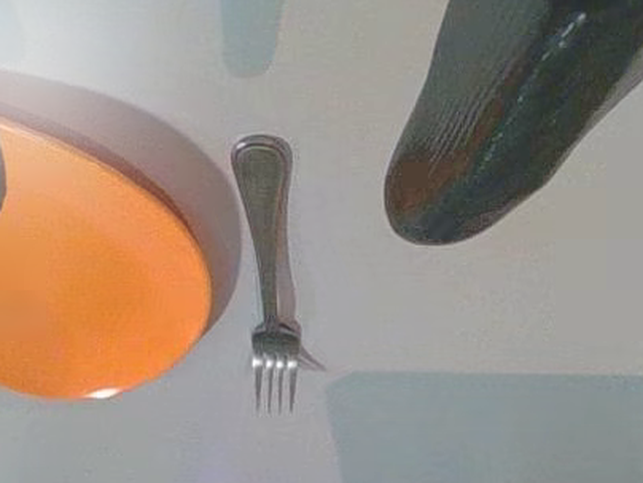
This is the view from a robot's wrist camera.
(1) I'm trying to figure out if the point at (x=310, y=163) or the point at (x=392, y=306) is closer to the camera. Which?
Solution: point at (x=310, y=163)
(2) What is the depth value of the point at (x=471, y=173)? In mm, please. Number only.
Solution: 77
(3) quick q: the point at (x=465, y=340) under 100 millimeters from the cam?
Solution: No
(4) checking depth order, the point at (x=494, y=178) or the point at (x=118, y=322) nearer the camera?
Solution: point at (x=494, y=178)
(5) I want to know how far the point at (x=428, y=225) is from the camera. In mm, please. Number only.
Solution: 92
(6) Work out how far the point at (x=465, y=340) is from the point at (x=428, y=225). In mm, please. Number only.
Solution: 249
